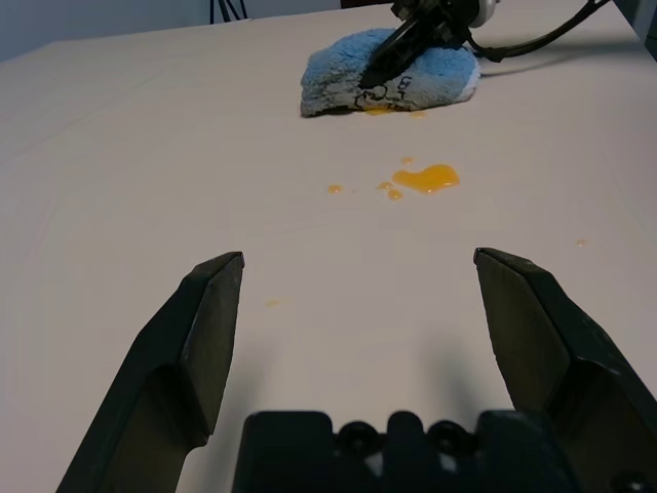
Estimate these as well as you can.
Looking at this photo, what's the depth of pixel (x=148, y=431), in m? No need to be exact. Roughly 0.07m.
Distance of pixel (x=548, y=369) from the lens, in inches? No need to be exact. Roughly 3in.
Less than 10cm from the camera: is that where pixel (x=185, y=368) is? Yes.
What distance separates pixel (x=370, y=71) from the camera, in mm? Roughly 352mm.
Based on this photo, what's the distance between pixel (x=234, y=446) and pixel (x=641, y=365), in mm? Roughly 149mm.
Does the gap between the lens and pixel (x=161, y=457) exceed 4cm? Yes.
